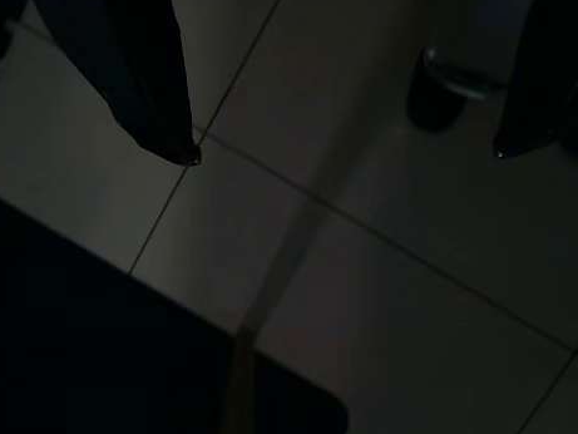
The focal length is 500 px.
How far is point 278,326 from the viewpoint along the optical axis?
70.8cm

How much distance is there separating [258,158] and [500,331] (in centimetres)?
40.7

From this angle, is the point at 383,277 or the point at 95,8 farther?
the point at 383,277

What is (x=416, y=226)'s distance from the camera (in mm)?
663

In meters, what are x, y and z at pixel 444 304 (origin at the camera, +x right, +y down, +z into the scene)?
(0.213, 0.120, 0.675)

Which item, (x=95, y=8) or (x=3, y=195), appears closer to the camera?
(x=95, y=8)

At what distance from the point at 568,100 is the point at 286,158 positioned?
0.593 m

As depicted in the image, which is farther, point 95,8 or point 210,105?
point 210,105

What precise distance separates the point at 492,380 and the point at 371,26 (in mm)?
507

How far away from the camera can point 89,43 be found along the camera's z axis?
73 mm

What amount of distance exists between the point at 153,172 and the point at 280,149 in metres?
0.180

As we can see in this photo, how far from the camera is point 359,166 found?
25.98 inches

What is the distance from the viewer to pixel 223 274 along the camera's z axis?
0.706 meters

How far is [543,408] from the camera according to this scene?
26.87 inches

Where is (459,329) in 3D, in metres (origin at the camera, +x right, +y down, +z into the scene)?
(0.235, 0.155, 0.678)

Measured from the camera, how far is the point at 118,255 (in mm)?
720

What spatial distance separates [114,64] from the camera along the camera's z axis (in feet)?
0.251

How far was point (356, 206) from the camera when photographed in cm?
66.9

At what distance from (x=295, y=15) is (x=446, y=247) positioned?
36.4cm

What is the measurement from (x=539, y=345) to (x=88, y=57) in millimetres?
729

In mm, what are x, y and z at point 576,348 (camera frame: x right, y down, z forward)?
(393, 179, 663)
